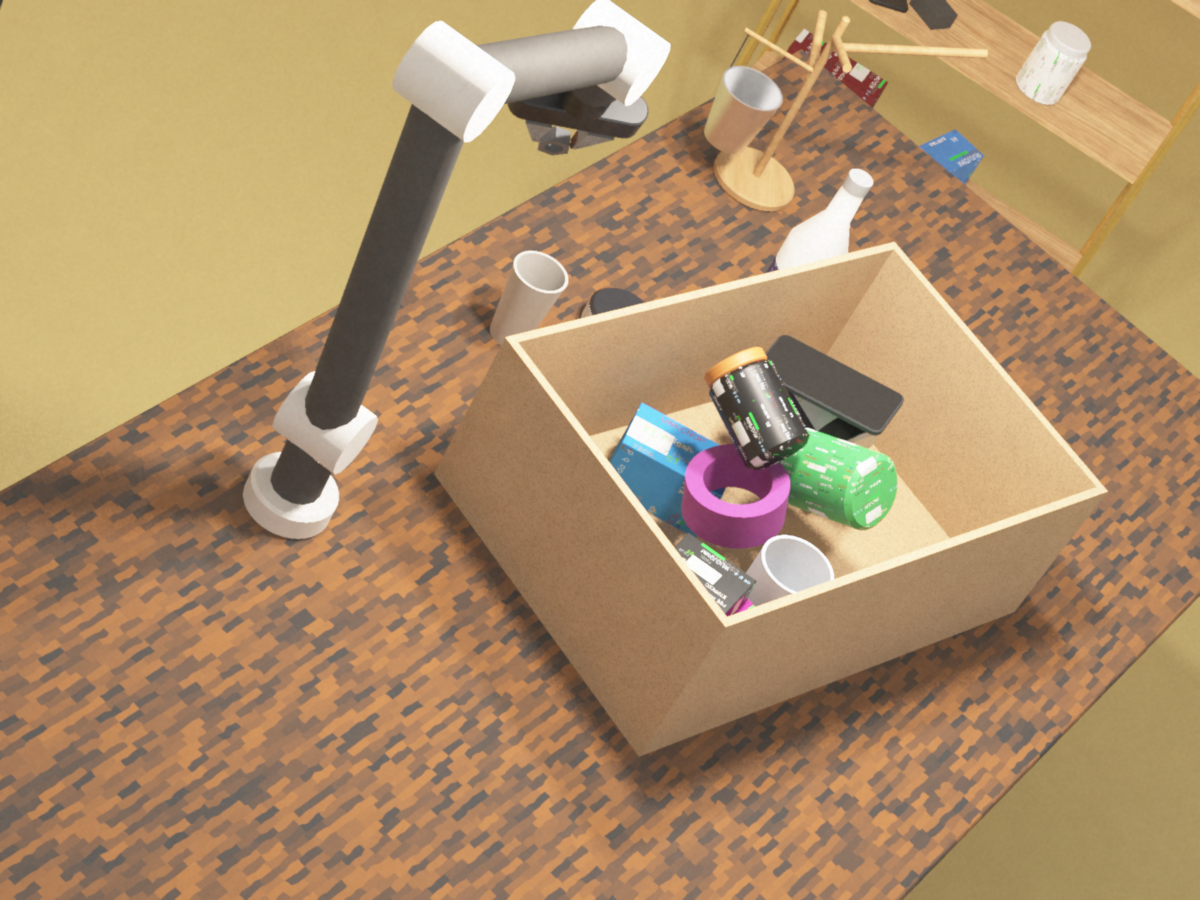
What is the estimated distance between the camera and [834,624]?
2.920m

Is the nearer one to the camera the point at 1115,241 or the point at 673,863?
the point at 673,863

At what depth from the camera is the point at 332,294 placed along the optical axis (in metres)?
4.243

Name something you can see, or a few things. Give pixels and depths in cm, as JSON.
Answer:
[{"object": "cup", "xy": [528, 294], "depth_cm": 315.8}, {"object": "phone", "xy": [834, 385], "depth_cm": 312.3}]

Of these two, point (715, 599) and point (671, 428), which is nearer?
point (715, 599)

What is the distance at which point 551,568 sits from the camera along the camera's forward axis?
2.921m

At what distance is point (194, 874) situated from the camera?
2.568m

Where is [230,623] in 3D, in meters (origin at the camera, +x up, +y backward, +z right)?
(-0.174, -2.786, -0.370)

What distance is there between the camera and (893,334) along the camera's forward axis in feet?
10.818

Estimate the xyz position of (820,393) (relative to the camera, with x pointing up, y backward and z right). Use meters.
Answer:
(0.063, -3.109, 0.246)

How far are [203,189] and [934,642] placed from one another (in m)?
1.619

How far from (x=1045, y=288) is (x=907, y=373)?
19.96 inches

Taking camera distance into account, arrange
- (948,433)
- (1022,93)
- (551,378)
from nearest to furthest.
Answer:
(551,378)
(948,433)
(1022,93)

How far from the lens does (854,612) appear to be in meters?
2.928

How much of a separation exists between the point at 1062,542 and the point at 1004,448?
12.9cm

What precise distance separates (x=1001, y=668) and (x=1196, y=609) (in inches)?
57.07

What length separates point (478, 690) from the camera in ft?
9.366

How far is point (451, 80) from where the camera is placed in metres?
2.392
